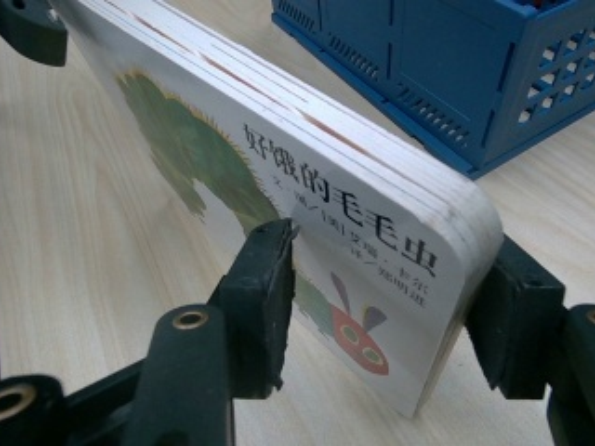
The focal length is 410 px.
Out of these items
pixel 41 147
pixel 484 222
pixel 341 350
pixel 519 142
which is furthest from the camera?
pixel 41 147

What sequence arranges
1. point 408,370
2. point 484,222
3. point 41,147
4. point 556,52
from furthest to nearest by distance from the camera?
point 41,147, point 556,52, point 408,370, point 484,222

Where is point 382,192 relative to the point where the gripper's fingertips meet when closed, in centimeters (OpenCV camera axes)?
(-0.6, -1.1, -4.9)

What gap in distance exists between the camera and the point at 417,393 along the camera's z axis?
108 mm

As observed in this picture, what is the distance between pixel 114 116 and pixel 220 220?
0.18 meters

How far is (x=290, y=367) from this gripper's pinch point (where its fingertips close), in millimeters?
90

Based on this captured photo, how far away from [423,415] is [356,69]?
228mm

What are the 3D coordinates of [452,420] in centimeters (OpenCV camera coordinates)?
(6.1, 7.8, 15.4)

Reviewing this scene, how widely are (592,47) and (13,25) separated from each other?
24.9cm

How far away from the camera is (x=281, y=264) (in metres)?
0.08

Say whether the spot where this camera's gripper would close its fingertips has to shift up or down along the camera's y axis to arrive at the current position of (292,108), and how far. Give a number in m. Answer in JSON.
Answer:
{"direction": "up", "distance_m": 0.028}

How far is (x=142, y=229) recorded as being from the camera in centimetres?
23.7

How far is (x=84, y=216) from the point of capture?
0.819 ft

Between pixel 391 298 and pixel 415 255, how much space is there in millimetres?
19

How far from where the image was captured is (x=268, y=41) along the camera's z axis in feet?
1.14

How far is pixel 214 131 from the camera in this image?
10.0 cm

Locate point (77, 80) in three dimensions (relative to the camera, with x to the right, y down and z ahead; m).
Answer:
(-0.178, -0.116, 0.345)

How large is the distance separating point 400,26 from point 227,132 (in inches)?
6.88

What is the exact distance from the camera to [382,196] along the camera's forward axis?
2.45 inches

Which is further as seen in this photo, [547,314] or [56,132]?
[56,132]

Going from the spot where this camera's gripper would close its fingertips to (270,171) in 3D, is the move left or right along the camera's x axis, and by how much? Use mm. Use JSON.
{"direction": "left", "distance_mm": 25}

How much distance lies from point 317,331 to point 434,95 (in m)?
0.15

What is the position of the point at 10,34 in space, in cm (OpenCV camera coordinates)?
(-8.9, -5.9, 13.5)

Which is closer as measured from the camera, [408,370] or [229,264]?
[408,370]

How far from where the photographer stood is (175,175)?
7.96 inches

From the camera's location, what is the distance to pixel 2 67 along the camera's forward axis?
374 millimetres

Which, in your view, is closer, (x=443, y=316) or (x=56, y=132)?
(x=443, y=316)
